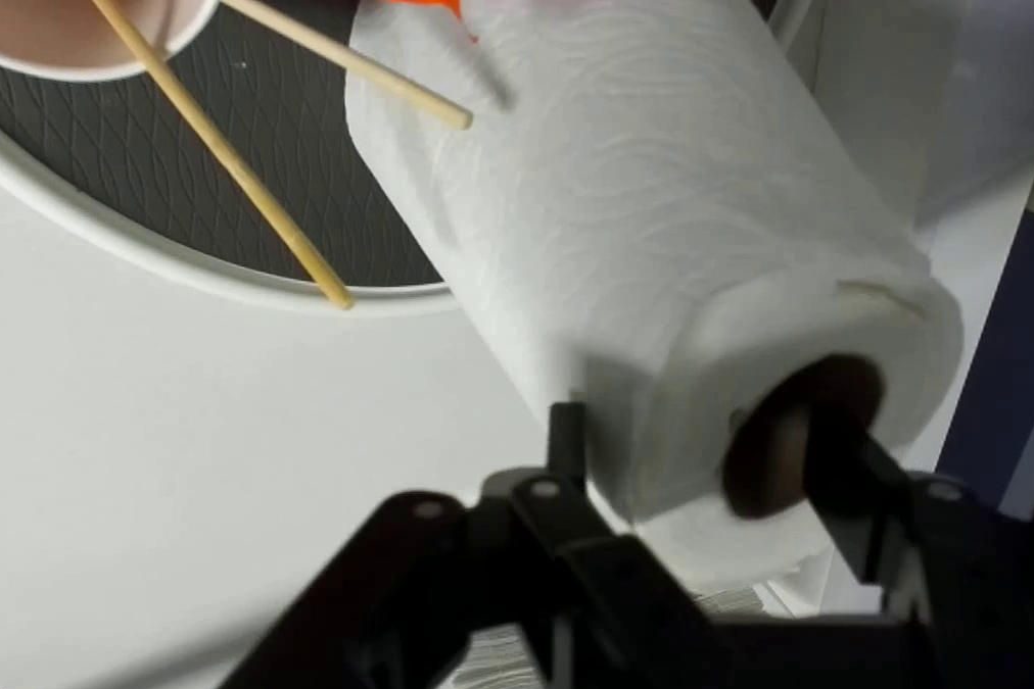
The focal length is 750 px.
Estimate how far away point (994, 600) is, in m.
0.090
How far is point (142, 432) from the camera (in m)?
0.422
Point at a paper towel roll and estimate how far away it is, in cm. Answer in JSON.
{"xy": [661, 236], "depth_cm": 14.6}
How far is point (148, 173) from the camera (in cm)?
33.5
